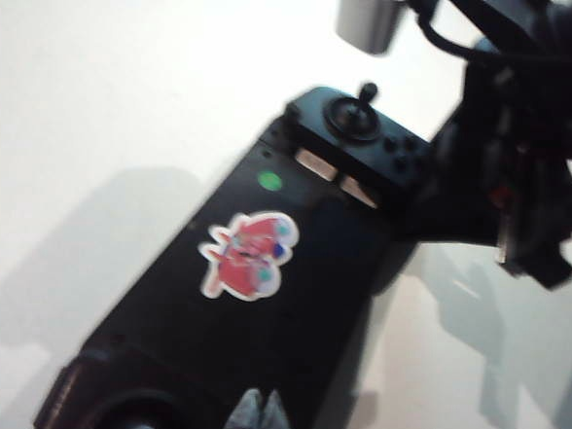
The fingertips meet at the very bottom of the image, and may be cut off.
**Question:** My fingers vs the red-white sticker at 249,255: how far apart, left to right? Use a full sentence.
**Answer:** The arm's lateral step to align the jaws with the red-white sticker at 249,255 is 14 millimetres left.

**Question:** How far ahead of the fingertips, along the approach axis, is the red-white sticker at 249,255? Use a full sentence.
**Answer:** Along where the gripper points, the separation between its tips and the red-white sticker at 249,255 is 86 millimetres.

